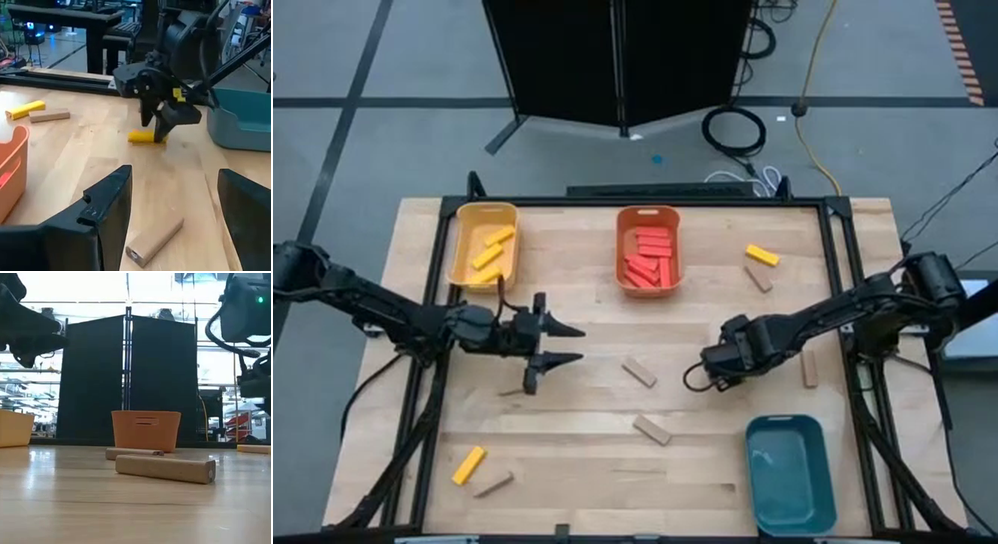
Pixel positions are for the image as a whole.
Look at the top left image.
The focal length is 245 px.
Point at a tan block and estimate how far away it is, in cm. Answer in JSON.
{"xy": [156, 241], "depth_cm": 26.2}
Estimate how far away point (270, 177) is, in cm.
40.6
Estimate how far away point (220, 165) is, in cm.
42.1
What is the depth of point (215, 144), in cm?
48.2
